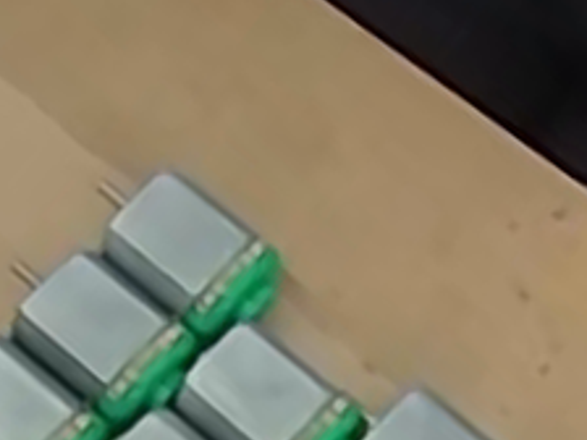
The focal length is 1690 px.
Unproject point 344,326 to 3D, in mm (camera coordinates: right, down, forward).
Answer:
(9, 18, 281)

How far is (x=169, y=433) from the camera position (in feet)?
0.839

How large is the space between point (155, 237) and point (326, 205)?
3.4 cm

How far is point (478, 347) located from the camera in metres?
0.280

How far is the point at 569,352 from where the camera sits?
28.0cm

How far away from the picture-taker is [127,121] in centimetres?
29.7

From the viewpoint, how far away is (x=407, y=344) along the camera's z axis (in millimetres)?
280

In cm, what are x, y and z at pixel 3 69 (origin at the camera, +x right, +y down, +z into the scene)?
(-5.1, -2.7, 30.1)

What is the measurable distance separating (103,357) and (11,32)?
0.073 metres

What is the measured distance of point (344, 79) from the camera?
0.301m

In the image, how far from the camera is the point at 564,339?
0.281 metres

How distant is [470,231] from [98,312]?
66 mm

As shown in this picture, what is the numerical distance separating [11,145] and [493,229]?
0.084 metres

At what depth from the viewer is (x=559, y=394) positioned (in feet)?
0.909

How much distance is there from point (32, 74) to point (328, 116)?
0.053 m

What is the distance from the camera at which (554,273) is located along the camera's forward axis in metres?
0.286

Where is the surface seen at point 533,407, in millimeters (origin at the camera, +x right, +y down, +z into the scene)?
(39, 31, 276)
